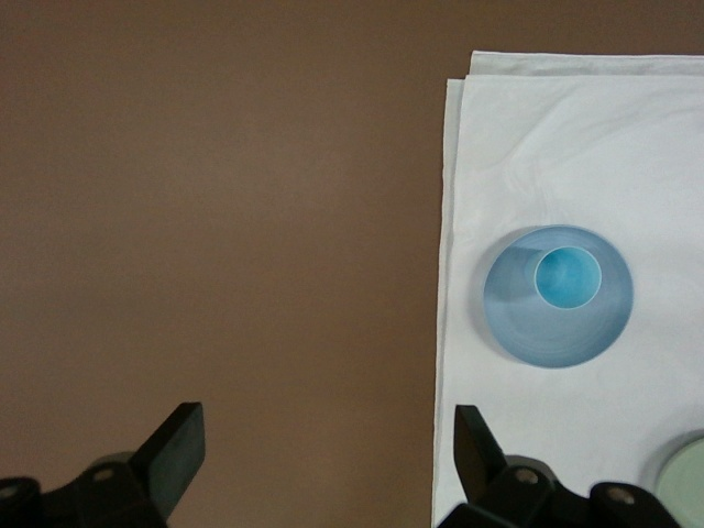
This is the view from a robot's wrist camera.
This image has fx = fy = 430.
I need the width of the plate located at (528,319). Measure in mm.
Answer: 195
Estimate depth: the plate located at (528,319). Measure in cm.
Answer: 59.1
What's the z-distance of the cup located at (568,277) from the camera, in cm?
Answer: 56.6
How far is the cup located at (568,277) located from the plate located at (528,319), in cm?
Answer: 7.7
